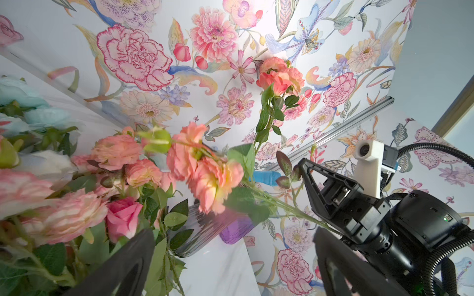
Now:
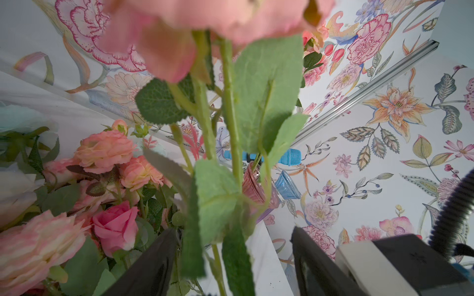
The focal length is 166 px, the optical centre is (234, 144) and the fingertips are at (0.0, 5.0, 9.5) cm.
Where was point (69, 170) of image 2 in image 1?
[88, 163]
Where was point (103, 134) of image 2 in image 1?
[117, 137]
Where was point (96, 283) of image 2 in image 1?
[101, 257]
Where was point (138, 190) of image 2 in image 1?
[139, 188]
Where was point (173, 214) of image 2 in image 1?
[165, 215]
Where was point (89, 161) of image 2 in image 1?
[104, 158]
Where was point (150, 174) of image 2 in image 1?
[151, 175]
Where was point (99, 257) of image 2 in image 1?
[105, 238]
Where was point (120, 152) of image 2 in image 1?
[130, 153]
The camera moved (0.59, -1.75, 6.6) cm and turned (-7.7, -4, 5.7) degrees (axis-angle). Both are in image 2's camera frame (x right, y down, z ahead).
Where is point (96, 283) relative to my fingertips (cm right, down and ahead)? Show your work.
In image 1: (101, 257)
Lens distortion: small
Corrected for the turn = (101, 257) rotated by (7.7, 4, -5.7) degrees = (137, 233)
Disparity in y = 233 − 283 = -50 px
Pixels from centre = 233 − 144 = 89 px
Depth = (focal length × move down − pixels from centre × move ahead) / disparity = (166 × (-1.75) − 89 × 6.6) / (-50) = (-290.5 − 587.4) / (-50) = -877.9 / (-50) = 17.6 cm
Right of the camera ≈ -14.7 cm
Down from the camera ≈ 13.8 cm
From the fingertips = (right, down, depth) − fingertips = (-14.7, 13.8, 17.6) − (0.0, 5.0, 9.5) = (-14.7, 8.8, 8.1) cm
Between the fingers? no
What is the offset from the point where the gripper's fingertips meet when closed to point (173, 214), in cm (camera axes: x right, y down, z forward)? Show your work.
In image 1: (165, 215)
Lens distortion: small
Corrected for the turn = (165, 215) rotated by (7.7, 4, -5.7) degrees = (187, 194)
Disparity in y = 194 − 214 = -20 px
Pixels from centre = 194 − 144 = 50 px
Depth = (focal length × move down − pixels from centre × move ahead) / disparity = (166 × (-1.75) − 50 × 6.6) / (-20) = (-290.5 − 330) / (-20) = -620.5 / (-20) = 31.0 cm
Right of the camera ≈ -11.4 cm
Down from the camera ≈ 12.3 cm
From the fingertips = (right, down, depth) − fingertips = (-11.4, 12.3, 31.0) − (0.0, 5.0, 9.5) = (-11.4, 7.3, 21.5) cm
Between the fingers? no
